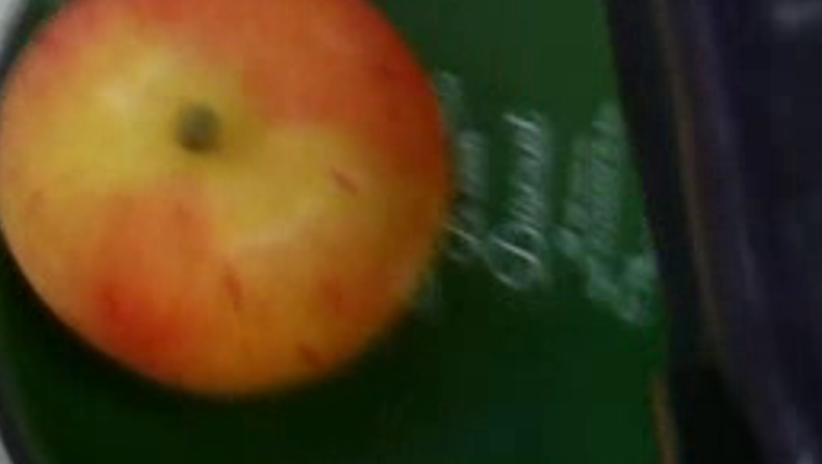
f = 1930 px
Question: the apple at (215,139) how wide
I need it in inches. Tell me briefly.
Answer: roughly 3.3 inches

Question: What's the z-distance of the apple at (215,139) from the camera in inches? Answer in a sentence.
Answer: It's roughly 13.5 inches from the lens.

